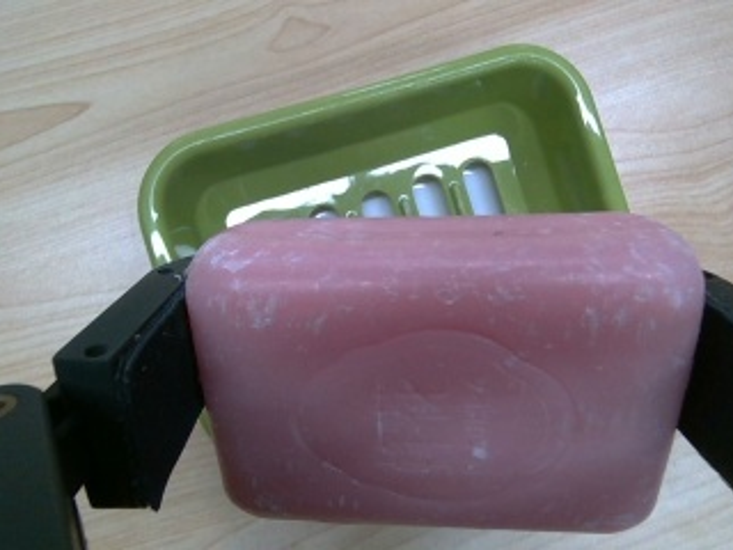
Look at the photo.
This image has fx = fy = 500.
the surface at x=292, y=170 z distance from camera:
15.5 centimeters
the surface at x=289, y=413 z distance from camera:
8.0 centimeters
the surface at x=237, y=321 z distance from camera:
7.6 centimeters
the green soap dish at x=369, y=147 z distance from camera:
15.5 centimeters
the surface at x=420, y=344 z distance from camera:
7.3 centimeters
the surface at x=686, y=200 z distance from camera:
17.6 centimeters
